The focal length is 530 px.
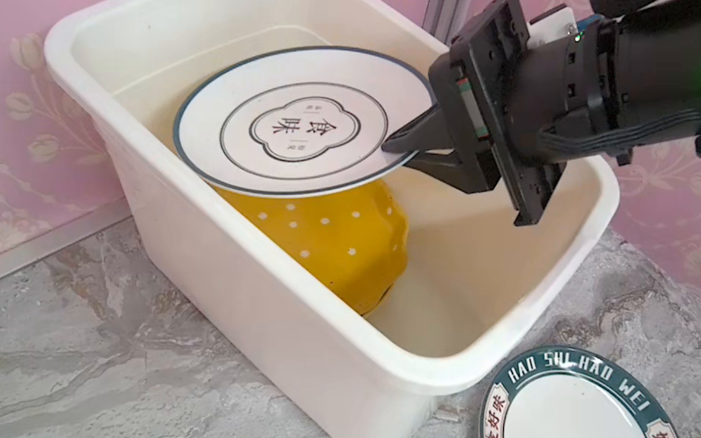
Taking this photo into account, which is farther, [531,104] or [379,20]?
[379,20]

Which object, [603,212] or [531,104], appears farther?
[603,212]

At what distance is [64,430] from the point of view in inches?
14.79

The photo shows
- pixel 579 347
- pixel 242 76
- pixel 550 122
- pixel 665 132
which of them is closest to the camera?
pixel 665 132

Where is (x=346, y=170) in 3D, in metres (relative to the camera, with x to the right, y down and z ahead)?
(-0.001, -0.026, 0.345)

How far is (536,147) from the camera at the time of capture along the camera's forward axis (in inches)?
10.54

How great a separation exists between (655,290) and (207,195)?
1.566ft

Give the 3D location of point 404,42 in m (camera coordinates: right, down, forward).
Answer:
(0.045, -0.125, 0.438)

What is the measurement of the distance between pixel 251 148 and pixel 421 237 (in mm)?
218

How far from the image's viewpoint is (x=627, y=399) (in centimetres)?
43.3

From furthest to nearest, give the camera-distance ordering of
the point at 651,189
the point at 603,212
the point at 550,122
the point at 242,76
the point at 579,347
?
the point at 651,189, the point at 579,347, the point at 242,76, the point at 603,212, the point at 550,122

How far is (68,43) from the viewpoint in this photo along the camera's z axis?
1.160 ft

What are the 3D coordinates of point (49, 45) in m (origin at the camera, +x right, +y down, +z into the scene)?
(-0.175, -0.092, 0.352)

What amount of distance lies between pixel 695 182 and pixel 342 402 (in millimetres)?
466

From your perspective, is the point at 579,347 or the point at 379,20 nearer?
the point at 379,20

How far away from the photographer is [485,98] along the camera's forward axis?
27.0 cm

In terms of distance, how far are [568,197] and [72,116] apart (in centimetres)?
38.8

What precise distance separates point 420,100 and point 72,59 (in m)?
0.22

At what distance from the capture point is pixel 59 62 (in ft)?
1.12

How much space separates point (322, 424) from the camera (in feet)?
1.27

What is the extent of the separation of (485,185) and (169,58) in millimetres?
258

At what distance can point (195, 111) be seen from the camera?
0.39 metres

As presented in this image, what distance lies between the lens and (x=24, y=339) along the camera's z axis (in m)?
0.42
